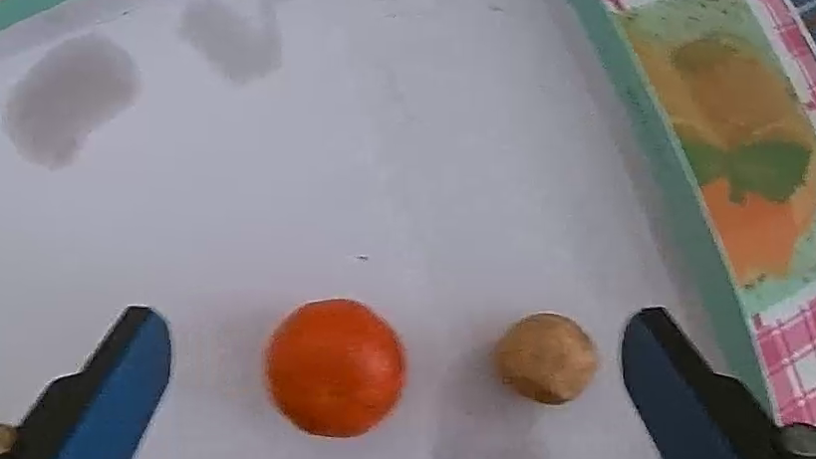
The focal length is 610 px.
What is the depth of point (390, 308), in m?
0.170
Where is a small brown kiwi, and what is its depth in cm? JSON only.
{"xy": [546, 355], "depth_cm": 14.3}
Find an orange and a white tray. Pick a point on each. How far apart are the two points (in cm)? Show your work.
Orange: at (336, 364), depth ≈ 13.8 cm
White tray: at (386, 95), depth ≈ 19.2 cm
Difference in the image plane ≈ 6.9 cm
Depth difference = 19.2 - 13.8 = 5.4 cm
Total distance = √(difference in the image plane² + depth difference²) = √(6.9² + 5.4²) = 8.8 cm
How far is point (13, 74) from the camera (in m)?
0.204
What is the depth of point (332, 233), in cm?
17.8
